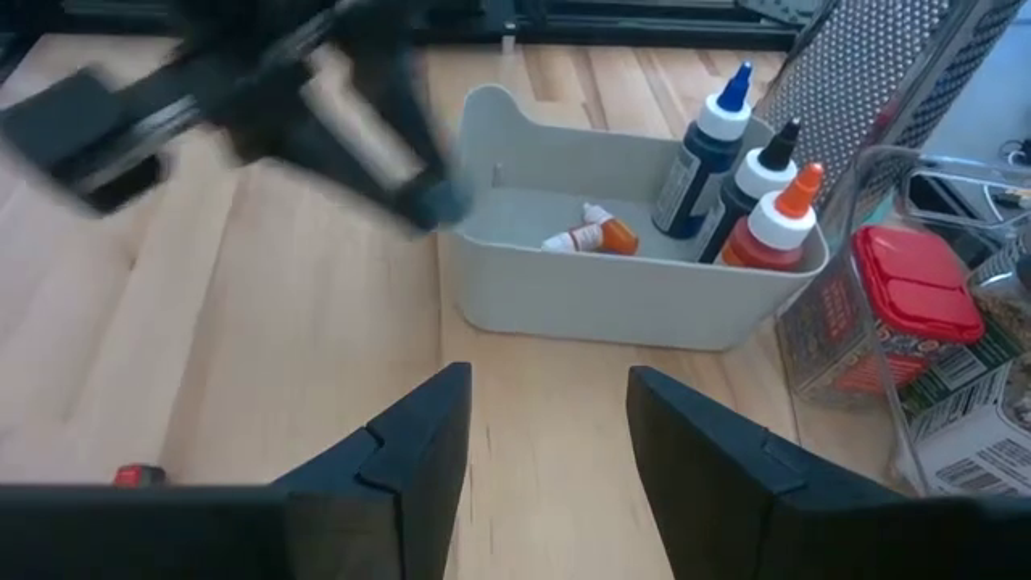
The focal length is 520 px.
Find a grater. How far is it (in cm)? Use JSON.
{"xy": [886, 57], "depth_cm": 29.4}
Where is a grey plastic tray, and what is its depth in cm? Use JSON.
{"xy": [656, 300], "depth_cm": 27.0}
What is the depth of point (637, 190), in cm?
38.0
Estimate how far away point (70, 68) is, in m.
0.435
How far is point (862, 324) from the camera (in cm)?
25.2
